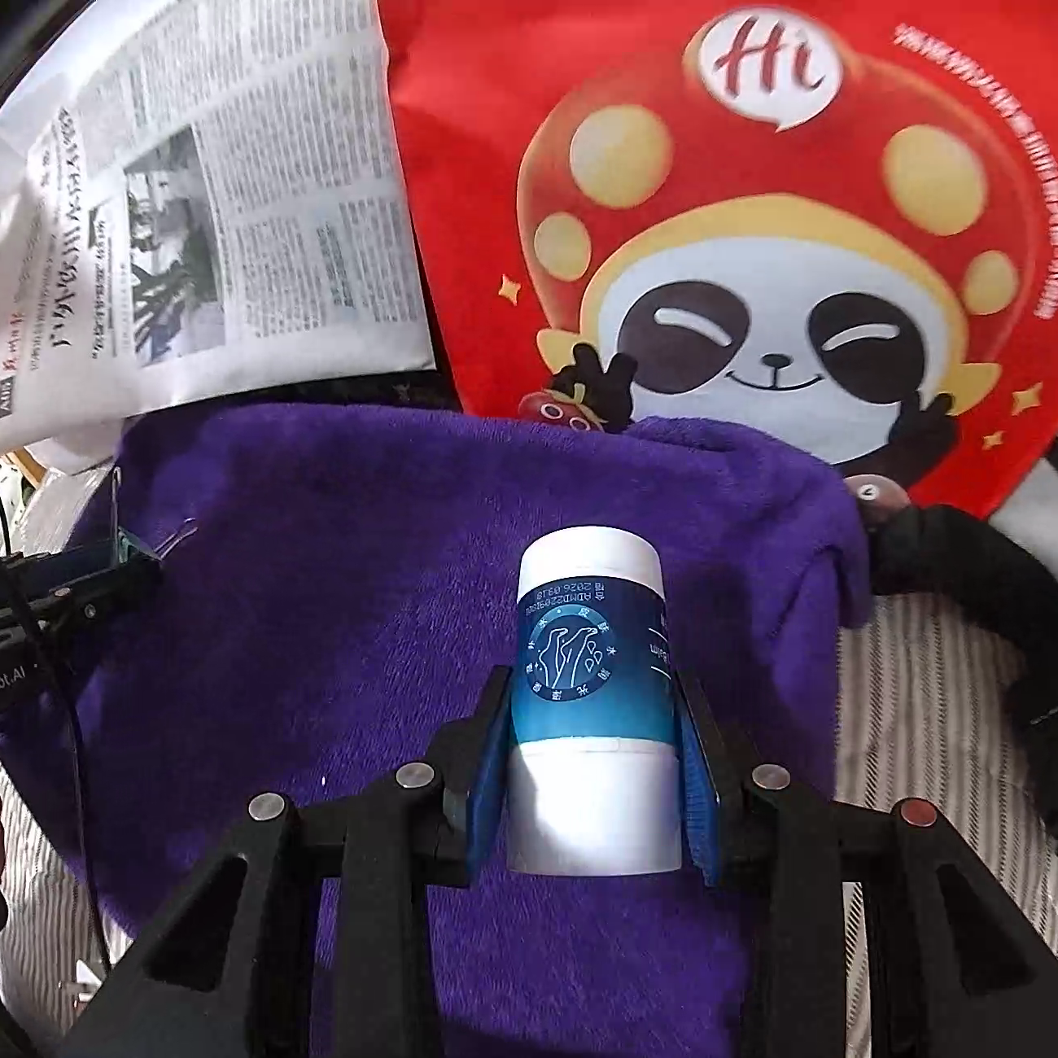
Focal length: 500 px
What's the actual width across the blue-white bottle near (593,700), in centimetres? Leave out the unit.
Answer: 3.3
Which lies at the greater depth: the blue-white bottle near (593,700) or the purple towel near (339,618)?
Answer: purple towel
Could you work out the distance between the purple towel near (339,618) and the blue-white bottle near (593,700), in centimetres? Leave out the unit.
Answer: 11.5
